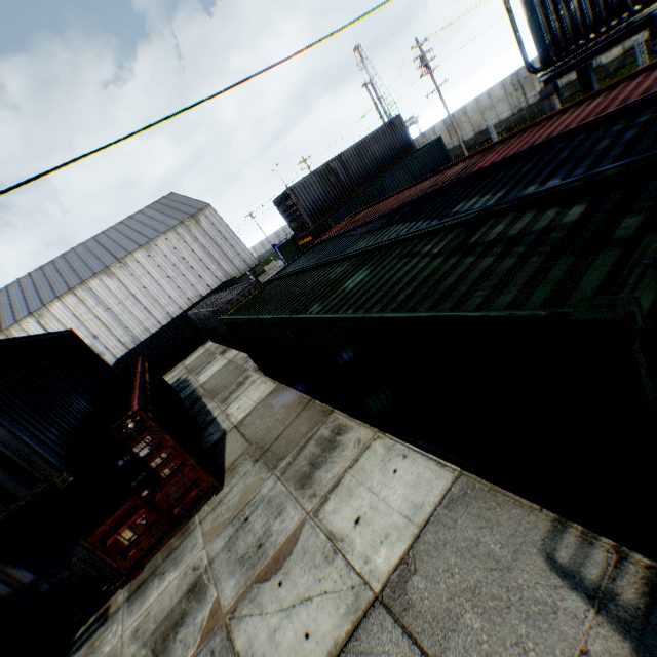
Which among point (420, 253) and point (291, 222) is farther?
point (291, 222)

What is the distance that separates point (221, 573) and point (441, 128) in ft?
127

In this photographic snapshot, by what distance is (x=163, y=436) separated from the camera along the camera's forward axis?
25.9ft

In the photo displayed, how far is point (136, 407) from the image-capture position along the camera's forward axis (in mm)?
7820

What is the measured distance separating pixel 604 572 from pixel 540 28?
11536 mm

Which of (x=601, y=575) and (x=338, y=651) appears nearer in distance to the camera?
(x=601, y=575)

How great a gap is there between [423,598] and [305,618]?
71.0 inches

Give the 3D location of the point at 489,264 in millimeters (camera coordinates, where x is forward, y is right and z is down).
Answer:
(3641, 1780, -711)

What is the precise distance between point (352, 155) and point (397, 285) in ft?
73.3

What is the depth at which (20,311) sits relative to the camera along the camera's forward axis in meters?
35.6

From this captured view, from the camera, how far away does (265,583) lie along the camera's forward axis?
5.50 meters

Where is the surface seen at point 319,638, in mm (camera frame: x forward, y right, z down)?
(4348, -115, 4096)

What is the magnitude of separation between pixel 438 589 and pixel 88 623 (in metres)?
8.12

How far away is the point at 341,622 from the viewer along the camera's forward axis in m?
4.35

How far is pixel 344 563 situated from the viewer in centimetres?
500

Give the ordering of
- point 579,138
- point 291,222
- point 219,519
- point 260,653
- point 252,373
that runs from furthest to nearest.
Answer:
1. point 291,222
2. point 252,373
3. point 219,519
4. point 579,138
5. point 260,653

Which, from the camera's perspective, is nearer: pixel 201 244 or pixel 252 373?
pixel 252 373

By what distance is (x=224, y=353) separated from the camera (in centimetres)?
2108

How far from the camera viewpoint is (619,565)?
3.31m

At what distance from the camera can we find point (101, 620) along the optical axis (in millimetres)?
7113

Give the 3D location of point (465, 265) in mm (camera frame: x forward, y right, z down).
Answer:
(3971, 1657, -763)

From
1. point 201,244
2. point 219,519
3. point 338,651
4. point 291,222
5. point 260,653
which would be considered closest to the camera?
point 338,651

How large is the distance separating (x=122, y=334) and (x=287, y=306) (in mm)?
36989
